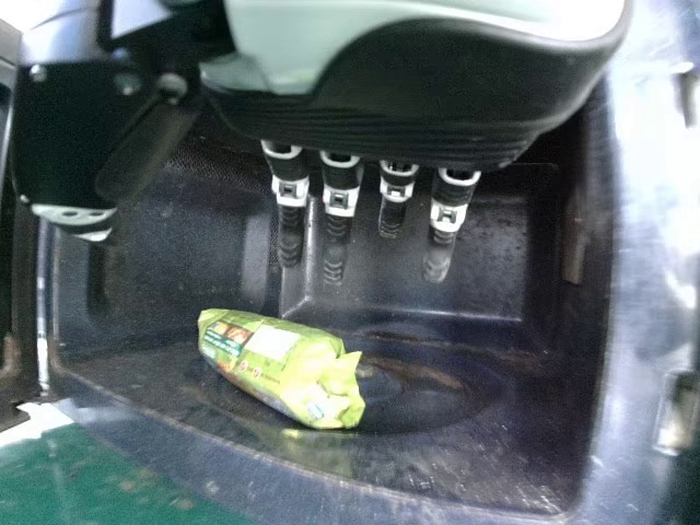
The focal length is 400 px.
[request] Determine whether the spot at <485, 188> is located at a distance greater than 20 centimetres from the camera. Answer yes or no.
[reply] Yes
[request] What's the camera depth reading for the spot at <522, 263>, in cm?
[reply] 38.2 centimetres.
[request] Using depth, how far is the spot at <522, 263> from the spot at <485, 188>, in cm?
[reply] Around 8.6 centimetres.
